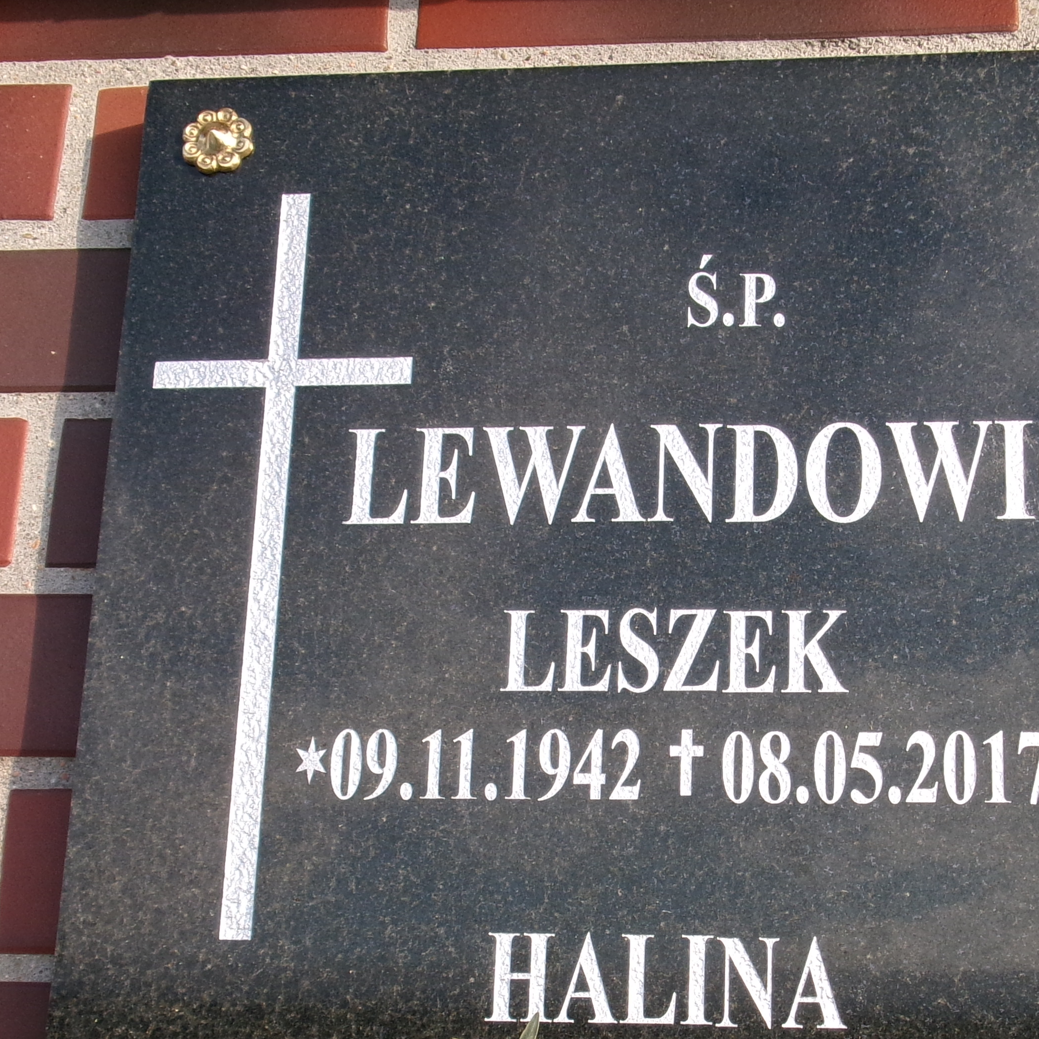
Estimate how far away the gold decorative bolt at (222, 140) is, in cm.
74.6
